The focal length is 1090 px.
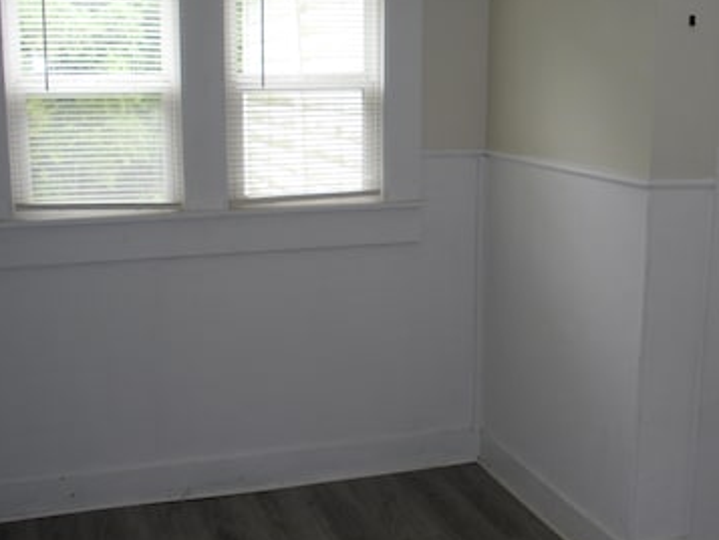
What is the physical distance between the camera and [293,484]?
172 inches

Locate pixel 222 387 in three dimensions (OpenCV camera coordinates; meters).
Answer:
(-0.52, 0.46, 4.27)

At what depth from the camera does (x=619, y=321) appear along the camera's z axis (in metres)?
3.46

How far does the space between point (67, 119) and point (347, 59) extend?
104 centimetres

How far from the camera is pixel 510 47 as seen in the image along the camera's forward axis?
13.6ft

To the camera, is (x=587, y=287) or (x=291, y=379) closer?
(x=587, y=287)

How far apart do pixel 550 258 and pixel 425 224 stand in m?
0.66

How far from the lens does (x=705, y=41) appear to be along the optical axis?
3.19 meters

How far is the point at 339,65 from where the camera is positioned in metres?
4.20

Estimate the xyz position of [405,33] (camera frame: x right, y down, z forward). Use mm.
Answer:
(180, -906, 4223)

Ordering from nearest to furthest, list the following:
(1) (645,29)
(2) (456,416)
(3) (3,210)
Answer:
(1) (645,29) < (3) (3,210) < (2) (456,416)

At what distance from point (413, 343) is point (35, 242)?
1.50m

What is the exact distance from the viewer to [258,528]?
3986 millimetres

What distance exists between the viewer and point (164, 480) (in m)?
4.24

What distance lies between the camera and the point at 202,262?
4158 mm

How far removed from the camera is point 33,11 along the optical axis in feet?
12.6

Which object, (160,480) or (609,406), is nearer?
(609,406)

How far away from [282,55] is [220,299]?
3.09 ft

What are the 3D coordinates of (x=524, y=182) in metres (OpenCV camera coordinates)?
(0.62, -0.33, 4.09)

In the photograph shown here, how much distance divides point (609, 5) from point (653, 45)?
0.31m

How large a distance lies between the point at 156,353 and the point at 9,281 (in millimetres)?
577

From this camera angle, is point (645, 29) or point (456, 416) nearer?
point (645, 29)

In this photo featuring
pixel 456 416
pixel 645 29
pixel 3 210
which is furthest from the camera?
pixel 456 416
